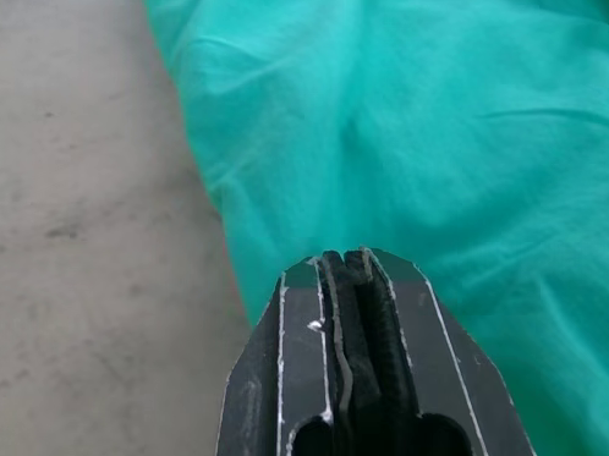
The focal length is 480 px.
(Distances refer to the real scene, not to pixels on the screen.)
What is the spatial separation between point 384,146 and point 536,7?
88mm

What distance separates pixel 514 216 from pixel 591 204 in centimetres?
1.6

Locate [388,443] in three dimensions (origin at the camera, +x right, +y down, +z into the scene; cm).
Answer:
(1.1, 2.8, 6.2)

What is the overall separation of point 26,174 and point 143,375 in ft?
0.26

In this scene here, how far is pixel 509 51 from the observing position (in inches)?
5.43

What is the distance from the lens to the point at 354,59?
0.434 ft

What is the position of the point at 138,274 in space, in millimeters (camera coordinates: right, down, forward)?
(-43, 12, 125)

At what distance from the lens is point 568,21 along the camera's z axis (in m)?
0.15

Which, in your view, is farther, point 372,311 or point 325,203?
point 325,203

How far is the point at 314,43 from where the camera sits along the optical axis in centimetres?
13.3

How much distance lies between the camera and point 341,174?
0.12 meters

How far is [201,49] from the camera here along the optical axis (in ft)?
0.46

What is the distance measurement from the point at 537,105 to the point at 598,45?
42 millimetres

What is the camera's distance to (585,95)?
12.4cm

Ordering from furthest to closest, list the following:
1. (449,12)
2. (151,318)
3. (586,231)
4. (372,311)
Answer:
1. (449,12)
2. (151,318)
3. (586,231)
4. (372,311)

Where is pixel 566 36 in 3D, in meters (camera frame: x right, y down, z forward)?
(0.080, -0.059, 0.144)

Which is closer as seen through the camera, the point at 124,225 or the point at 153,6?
the point at 124,225

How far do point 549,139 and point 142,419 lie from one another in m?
0.11

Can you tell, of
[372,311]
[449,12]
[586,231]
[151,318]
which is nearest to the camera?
[372,311]

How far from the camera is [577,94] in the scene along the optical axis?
12.4 cm

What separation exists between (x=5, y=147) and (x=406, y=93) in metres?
0.13

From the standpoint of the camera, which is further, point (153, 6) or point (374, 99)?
point (153, 6)

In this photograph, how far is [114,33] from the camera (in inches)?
7.62
